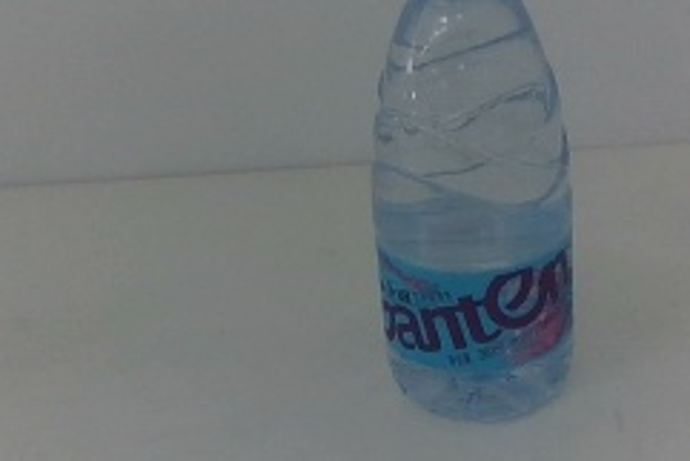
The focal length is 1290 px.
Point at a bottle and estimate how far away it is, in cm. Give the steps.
Position in the image: (470, 153)
Edges: (376, 160), (568, 160)
Apparent size = 568 - 376 = 192 px
Actual size ≈ 6.0 cm
Depth = focal length * actual size / apparent size = 1290 * 6.0 / 192 = 40.3 cm
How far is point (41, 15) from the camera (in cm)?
61.7
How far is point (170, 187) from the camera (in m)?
0.641
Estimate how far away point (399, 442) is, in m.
0.436
